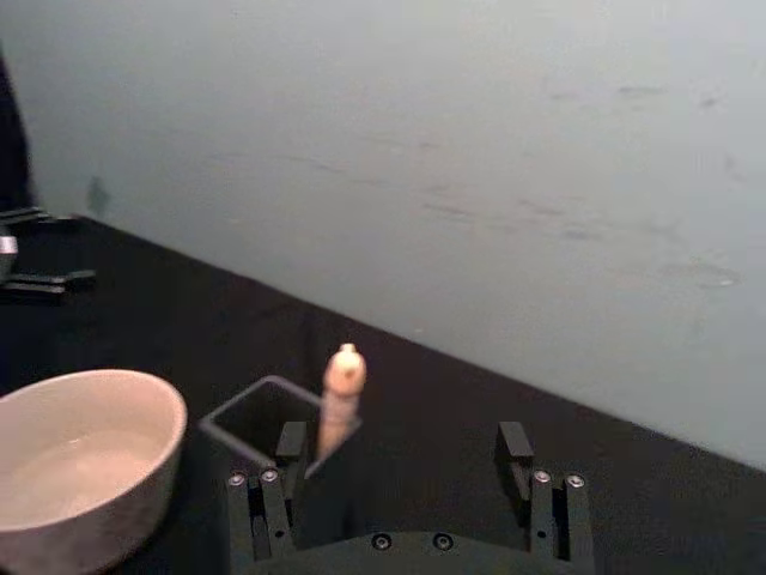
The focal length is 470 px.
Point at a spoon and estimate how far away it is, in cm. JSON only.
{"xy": [344, 395], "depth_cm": 21.6}
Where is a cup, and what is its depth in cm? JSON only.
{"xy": [84, 453], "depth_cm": 33.4}
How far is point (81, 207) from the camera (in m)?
0.84
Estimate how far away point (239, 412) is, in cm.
24.6
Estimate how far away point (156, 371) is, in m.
0.47
